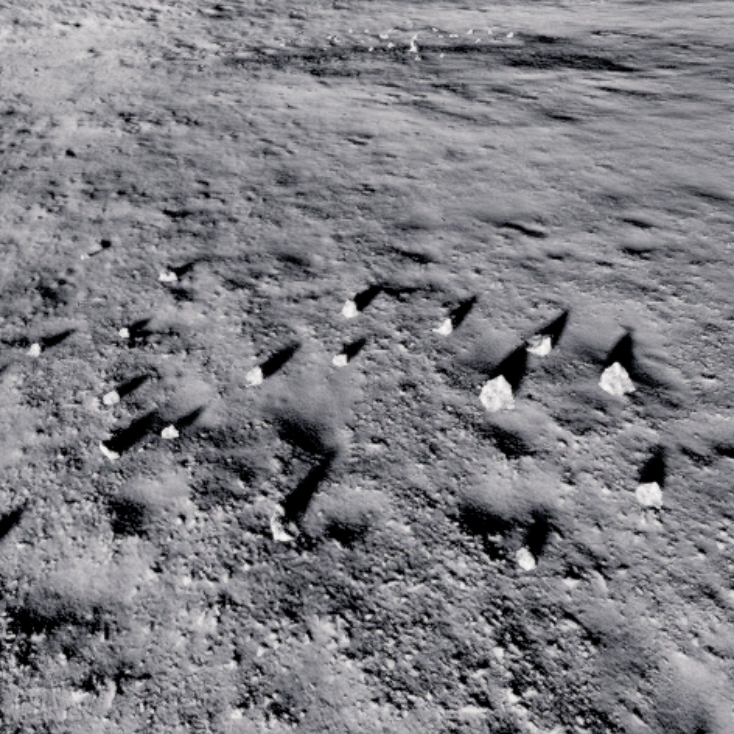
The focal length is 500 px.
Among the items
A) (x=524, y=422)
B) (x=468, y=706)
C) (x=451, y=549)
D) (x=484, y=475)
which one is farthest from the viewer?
(x=524, y=422)

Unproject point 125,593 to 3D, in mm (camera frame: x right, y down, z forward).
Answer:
(-2199, 2033, 4878)

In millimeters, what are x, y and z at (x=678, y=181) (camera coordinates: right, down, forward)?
(6542, -3912, 9838)

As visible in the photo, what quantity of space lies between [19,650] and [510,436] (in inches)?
195

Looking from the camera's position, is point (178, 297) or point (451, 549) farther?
point (178, 297)

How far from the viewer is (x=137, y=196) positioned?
1165 cm

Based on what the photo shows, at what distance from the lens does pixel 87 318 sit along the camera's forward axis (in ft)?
26.9

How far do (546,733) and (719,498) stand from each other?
274 centimetres

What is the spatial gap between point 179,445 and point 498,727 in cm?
421

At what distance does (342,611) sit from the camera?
454 cm

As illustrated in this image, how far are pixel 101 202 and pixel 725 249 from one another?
12838 mm

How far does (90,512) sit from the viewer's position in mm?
5548

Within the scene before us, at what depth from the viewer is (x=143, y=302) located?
8.38 metres

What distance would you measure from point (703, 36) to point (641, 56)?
4440mm

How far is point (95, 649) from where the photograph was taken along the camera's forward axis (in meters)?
4.56

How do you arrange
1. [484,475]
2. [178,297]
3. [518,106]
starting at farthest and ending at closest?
[518,106], [178,297], [484,475]

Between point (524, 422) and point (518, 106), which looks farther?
point (518, 106)

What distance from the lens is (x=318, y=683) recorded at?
4.18 m

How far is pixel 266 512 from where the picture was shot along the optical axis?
531cm

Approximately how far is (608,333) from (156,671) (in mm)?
6260

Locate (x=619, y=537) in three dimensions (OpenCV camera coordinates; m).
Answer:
(2.35, 1.55, 4.71)

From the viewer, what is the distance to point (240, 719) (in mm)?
4082

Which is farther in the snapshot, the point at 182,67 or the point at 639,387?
the point at 182,67
